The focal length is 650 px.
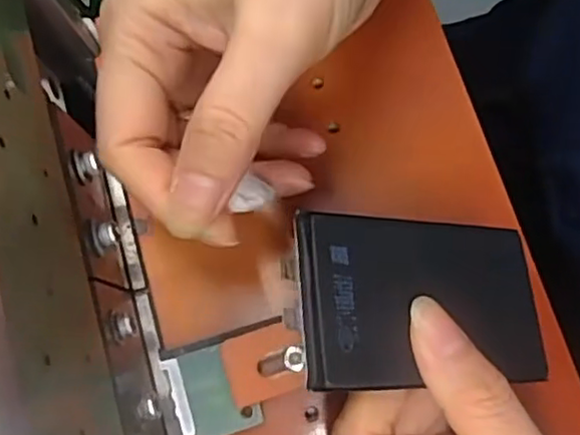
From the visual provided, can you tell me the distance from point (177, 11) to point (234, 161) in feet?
0.149

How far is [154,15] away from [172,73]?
1.7 cm

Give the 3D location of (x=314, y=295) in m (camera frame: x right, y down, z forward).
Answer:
(0.007, 0.021, 0.177)

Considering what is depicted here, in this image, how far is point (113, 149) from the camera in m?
0.180

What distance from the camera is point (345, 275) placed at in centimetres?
18.1

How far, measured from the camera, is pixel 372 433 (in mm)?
173

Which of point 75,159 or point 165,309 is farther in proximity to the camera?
point 165,309

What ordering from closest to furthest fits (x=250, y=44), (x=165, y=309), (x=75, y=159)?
1. (x=250, y=44)
2. (x=75, y=159)
3. (x=165, y=309)

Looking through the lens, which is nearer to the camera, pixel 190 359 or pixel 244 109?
pixel 244 109

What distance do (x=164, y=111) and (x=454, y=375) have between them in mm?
107

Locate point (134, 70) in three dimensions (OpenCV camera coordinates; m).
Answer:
(-0.043, -0.040, 0.180)

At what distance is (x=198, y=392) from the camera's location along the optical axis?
0.754ft

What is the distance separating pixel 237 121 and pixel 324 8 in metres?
0.038

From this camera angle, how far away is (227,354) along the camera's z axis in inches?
9.03

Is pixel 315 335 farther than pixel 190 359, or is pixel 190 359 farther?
pixel 190 359

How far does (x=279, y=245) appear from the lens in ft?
0.831

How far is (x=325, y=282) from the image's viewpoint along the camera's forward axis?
0.179 meters

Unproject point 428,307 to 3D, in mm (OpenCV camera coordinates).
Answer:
(39, 25, 181)

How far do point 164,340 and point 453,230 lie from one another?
0.362ft

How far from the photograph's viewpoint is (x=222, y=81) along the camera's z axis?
0.165 meters

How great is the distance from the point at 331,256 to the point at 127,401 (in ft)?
0.259

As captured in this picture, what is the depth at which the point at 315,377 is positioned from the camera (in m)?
0.170

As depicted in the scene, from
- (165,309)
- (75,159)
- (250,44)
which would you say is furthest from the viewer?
(165,309)
